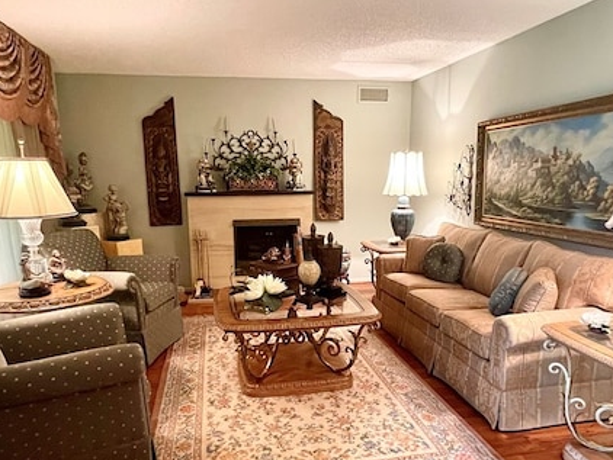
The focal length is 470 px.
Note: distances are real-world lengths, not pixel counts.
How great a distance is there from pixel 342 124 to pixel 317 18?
2.32m

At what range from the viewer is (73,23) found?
321cm

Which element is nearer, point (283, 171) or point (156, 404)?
point (156, 404)

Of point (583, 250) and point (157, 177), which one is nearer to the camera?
point (583, 250)

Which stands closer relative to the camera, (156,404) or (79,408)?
(79,408)

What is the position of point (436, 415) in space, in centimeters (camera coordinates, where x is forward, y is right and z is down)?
(261, 73, 105)

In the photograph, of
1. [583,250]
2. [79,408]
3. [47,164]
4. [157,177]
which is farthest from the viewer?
[157,177]

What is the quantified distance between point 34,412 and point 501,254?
9.99ft

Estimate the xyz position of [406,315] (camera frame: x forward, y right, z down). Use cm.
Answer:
(355, 75, 65)

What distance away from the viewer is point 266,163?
5.26 m

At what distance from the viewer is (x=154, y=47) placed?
152 inches

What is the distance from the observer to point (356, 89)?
549 cm

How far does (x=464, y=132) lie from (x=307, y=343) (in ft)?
8.38

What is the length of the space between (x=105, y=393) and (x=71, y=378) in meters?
0.15

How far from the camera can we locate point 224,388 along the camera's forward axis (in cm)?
293

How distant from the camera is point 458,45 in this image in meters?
4.02

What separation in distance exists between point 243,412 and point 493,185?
109 inches

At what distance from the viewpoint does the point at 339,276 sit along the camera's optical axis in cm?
315

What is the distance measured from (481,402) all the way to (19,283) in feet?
8.89

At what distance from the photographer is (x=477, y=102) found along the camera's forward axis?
4330mm

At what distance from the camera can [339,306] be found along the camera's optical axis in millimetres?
2869

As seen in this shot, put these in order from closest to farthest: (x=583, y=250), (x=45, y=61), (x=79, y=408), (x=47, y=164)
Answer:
(x=79, y=408)
(x=47, y=164)
(x=583, y=250)
(x=45, y=61)

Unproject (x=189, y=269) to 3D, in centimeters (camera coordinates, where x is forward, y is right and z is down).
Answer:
(528, -132, 45)
